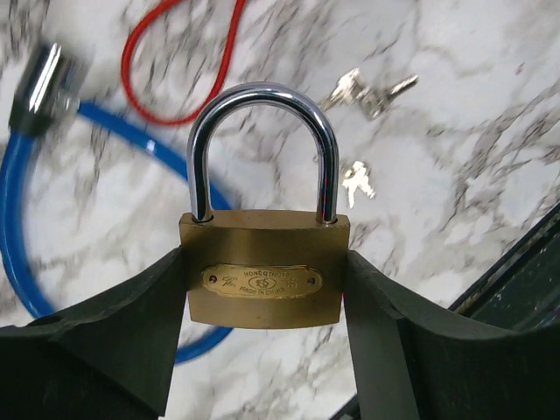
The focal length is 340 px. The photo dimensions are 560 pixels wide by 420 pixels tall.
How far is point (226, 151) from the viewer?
244 millimetres

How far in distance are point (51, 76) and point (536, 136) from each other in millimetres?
333

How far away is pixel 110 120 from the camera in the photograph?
0.216 metres

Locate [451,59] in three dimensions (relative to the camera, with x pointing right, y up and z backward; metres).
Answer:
(0.116, 0.106, -0.233)

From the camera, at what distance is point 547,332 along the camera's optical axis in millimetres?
37

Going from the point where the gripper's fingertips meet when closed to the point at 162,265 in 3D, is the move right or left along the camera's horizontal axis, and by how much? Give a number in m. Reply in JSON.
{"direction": "left", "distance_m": 0.035}

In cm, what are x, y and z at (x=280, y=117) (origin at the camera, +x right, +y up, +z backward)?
(-0.1, 6.7, -23.8)

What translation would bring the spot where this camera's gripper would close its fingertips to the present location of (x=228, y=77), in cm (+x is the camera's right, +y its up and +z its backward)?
(-2.9, 11.0, -7.8)

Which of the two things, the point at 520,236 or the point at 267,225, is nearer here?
the point at 267,225

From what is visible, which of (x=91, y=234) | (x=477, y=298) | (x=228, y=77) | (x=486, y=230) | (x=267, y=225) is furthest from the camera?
(x=477, y=298)

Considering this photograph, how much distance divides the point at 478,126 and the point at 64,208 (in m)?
0.310

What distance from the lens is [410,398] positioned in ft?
0.223

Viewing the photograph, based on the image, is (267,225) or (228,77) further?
(228,77)

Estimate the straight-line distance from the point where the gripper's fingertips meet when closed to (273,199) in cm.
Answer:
11.3

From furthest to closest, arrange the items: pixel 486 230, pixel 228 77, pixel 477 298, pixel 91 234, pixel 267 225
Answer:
pixel 477 298, pixel 486 230, pixel 91 234, pixel 228 77, pixel 267 225

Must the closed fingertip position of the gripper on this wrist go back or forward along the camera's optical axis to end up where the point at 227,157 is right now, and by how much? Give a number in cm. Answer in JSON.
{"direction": "forward", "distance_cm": 9.6}

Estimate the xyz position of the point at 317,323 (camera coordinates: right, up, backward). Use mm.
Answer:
(15, -46, -143)

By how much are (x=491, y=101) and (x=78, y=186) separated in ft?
0.995

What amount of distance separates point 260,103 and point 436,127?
0.576ft

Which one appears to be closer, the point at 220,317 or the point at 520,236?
the point at 220,317

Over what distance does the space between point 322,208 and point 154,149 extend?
14.0 cm

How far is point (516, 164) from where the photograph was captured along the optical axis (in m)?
0.261

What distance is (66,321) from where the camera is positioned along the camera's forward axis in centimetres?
7.2

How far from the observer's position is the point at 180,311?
0.127 m

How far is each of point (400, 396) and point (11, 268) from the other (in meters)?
0.293

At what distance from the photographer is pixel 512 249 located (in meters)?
0.287

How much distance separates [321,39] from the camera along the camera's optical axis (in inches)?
8.78
